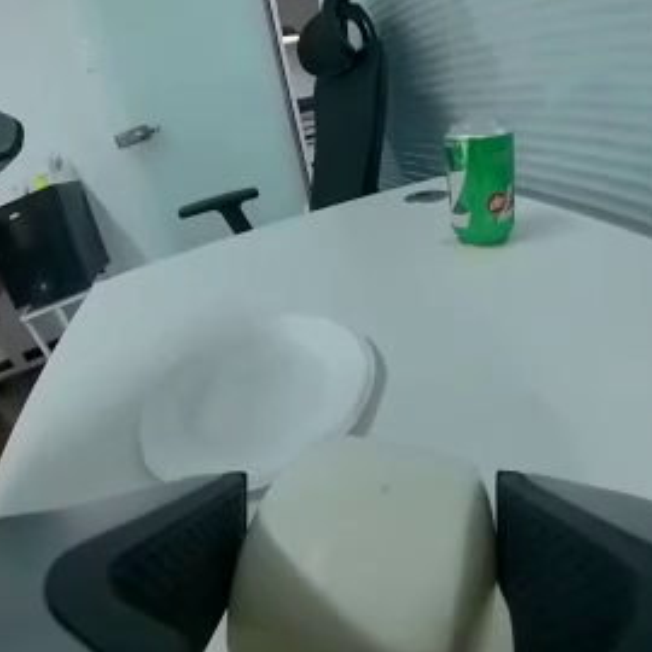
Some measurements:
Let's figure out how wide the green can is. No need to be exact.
6 cm
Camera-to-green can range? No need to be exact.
30 cm
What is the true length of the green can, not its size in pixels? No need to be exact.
11 cm
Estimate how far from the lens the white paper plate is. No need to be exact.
23 cm
